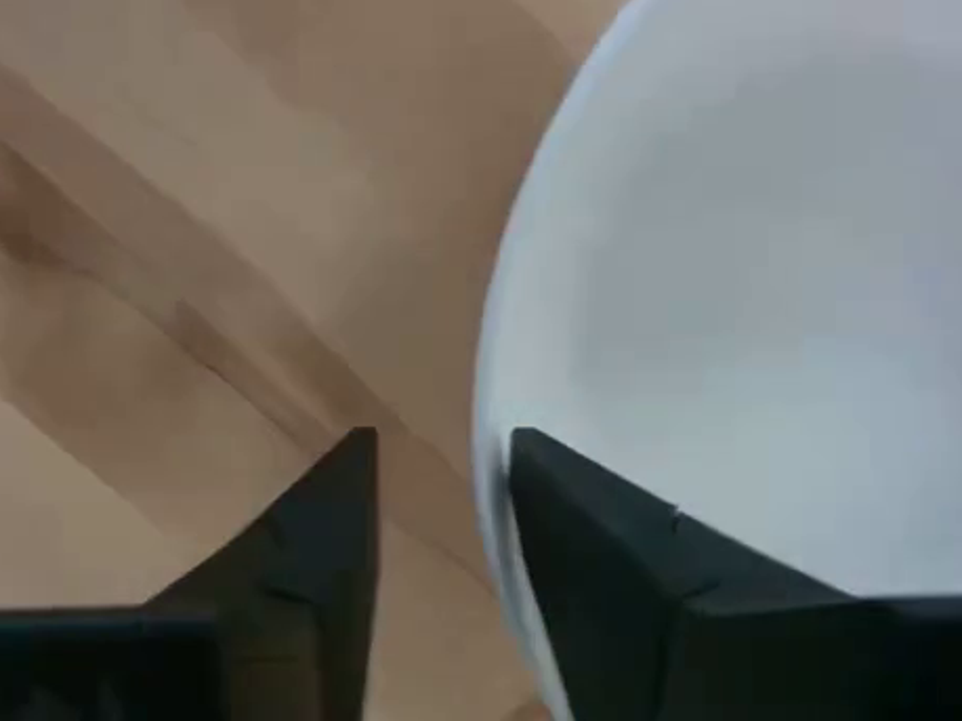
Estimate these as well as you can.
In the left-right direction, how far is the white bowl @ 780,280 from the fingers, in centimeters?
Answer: Something like 6.5 cm to the right.
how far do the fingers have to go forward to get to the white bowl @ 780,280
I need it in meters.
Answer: Around 0.035 m forward.
